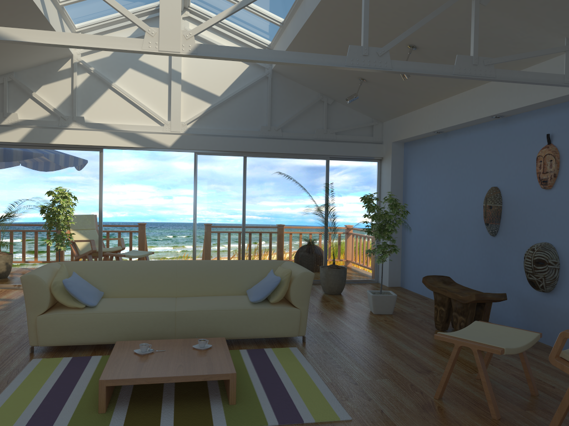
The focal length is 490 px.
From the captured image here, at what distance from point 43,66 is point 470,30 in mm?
5551

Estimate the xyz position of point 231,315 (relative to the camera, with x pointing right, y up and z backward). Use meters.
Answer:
(-0.45, -0.89, -4.23)

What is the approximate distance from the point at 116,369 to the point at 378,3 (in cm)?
373

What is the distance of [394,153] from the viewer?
747 centimetres

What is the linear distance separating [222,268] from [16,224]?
362cm

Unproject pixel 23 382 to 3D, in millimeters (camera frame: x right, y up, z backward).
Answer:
(-1767, -1147, -3331)

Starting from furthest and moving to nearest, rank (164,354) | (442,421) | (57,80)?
1. (57,80)
2. (164,354)
3. (442,421)

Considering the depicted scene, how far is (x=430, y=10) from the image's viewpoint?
426cm

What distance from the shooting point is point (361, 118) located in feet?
25.5

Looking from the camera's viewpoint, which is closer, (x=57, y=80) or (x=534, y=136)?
(x=534, y=136)

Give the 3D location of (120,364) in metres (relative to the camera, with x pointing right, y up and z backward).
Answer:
(-1.04, -0.96, -3.14)

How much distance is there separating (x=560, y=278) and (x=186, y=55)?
12.1 ft

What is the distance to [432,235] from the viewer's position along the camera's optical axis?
661 centimetres

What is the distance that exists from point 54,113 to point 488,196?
5726mm

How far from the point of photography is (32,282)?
155 inches

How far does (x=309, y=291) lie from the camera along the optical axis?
14.5ft

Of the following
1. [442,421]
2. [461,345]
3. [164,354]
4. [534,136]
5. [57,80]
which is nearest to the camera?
[442,421]

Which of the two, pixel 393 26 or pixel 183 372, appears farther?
pixel 393 26

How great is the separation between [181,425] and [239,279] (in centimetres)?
222

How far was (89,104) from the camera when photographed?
22.7ft

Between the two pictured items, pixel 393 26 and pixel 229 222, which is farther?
pixel 229 222

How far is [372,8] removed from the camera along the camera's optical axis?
15.1ft

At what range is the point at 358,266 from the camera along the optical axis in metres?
7.85
